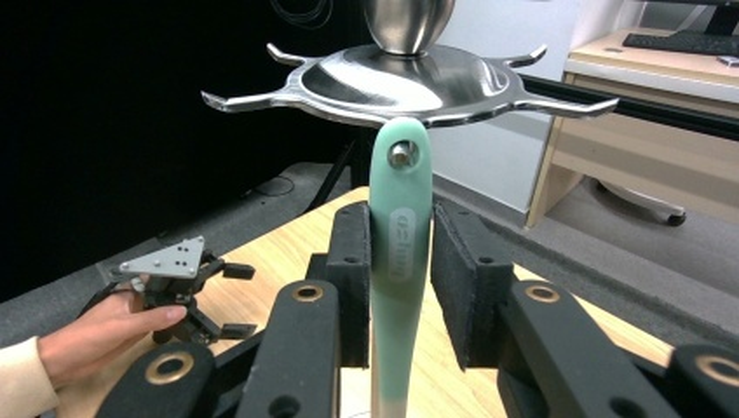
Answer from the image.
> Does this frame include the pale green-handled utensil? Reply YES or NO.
YES
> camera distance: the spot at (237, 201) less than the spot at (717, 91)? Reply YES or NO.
NO
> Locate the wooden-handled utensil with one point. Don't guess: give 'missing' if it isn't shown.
missing
